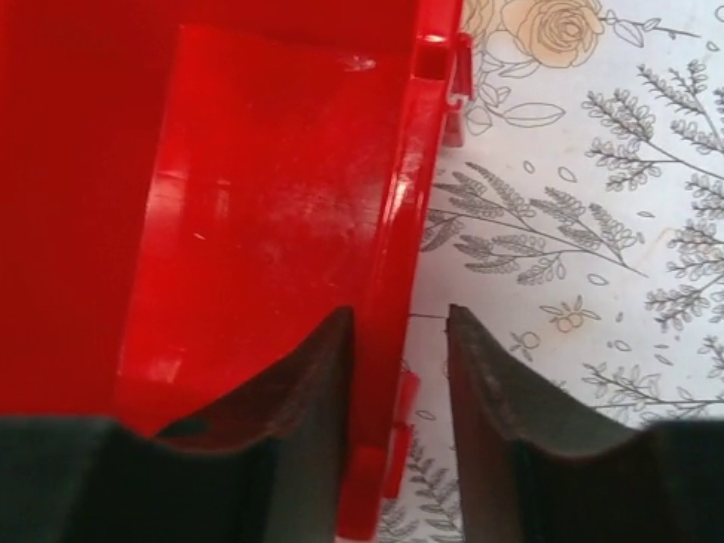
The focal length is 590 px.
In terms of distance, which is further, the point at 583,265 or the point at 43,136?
the point at 583,265

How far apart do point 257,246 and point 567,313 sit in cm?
10.9

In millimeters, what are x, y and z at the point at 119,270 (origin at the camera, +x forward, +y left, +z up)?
(205, 82, 1)

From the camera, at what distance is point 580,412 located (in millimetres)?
80

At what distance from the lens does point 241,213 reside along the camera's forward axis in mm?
207

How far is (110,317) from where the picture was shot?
205 millimetres

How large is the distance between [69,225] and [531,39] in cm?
16.1

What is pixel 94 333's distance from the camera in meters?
0.200

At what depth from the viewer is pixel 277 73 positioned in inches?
8.00

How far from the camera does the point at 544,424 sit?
0.075m

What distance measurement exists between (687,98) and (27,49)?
0.198m

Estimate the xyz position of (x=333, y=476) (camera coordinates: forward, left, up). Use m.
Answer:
(0.105, 0.005, -0.036)

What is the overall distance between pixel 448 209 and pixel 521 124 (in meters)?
0.038

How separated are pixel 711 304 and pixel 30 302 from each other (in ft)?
0.692

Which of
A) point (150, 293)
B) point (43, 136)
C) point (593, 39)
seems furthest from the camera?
point (150, 293)

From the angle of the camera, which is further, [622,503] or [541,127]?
[541,127]

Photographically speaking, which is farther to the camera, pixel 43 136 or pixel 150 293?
pixel 150 293

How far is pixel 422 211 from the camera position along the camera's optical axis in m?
0.131

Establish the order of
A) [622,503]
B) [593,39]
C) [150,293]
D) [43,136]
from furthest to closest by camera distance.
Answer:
1. [150,293]
2. [593,39]
3. [43,136]
4. [622,503]

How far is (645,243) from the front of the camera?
18.9 cm

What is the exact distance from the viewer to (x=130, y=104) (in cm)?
19.4

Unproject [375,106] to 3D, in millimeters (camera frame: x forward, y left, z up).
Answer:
(199, -5, 57)

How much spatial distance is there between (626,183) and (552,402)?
5.14 inches
